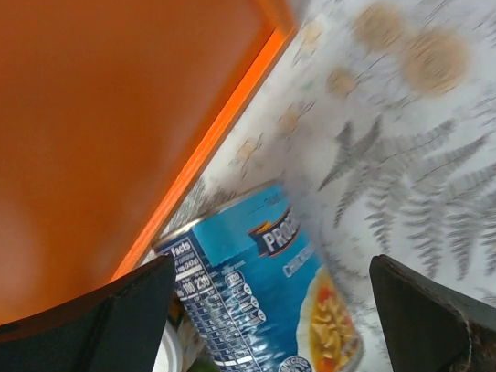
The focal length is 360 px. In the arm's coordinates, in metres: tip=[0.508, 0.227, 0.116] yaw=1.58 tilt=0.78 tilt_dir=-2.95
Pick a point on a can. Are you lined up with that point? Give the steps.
Can: pixel (256, 290)
Where the gripper would land if lowered vertically: (286, 243)
Offset right in the picture ≈ -0.013 m
Offset up in the picture ≈ -0.022 m
Picture right, in the arm's axes = (cos(yaw), sin(yaw)) = (cos(1.58), sin(1.58)) = (-0.009, 1.000)
Picture up, in the arm's axes = (-sin(yaw), cos(yaw)) = (-1.000, -0.009)
Move = offset right * picture right + offset up * picture up = -0.013 * (-0.009, 1.000) + (-0.022) * (-1.000, -0.009) = (0.022, -0.013) m
New position = tip + move = (0.508, 0.227) + (0.022, -0.013) = (0.530, 0.214) m
Length of the move = sqrt(0.022^2 + (-0.013)^2) = 0.026 m
Lined up (within 0.02 m)? 0.026 >= 0.02, so no
